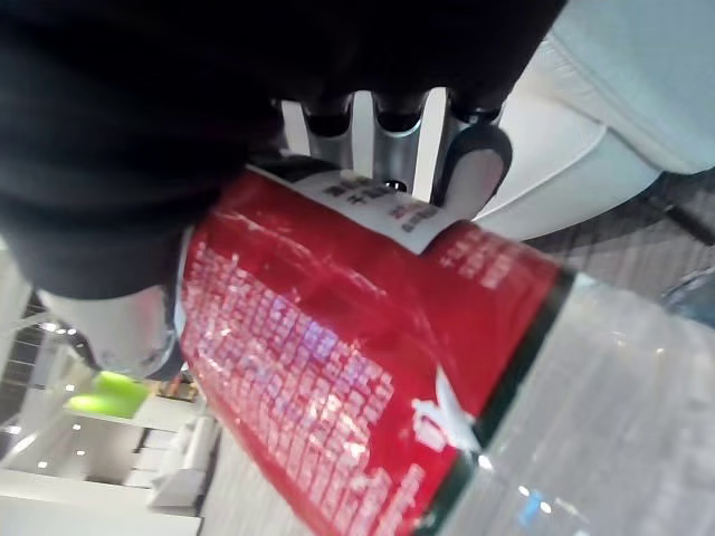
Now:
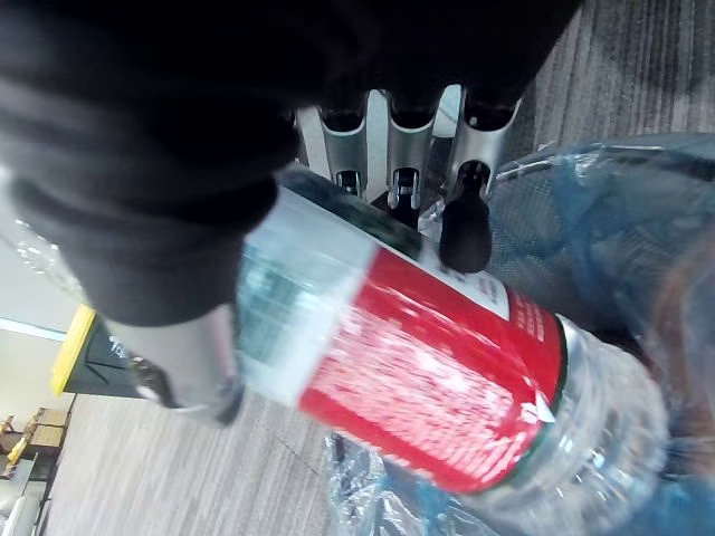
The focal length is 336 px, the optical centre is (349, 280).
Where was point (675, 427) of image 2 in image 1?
out of view
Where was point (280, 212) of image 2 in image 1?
out of view
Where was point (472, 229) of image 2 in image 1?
moved
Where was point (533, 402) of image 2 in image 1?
moved
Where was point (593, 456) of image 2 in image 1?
out of view
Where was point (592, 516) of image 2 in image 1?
out of view
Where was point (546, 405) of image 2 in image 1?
moved
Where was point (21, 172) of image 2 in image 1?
out of view
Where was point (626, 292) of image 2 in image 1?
out of view
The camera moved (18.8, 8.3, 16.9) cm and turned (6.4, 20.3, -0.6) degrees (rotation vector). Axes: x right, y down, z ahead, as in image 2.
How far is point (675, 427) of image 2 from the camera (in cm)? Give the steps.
In image 1: out of view, so can't triangulate
Depth ~ 11.0 cm
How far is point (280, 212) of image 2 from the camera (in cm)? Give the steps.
In image 1: out of view, so can't triangulate
Depth ~ 8.3 cm
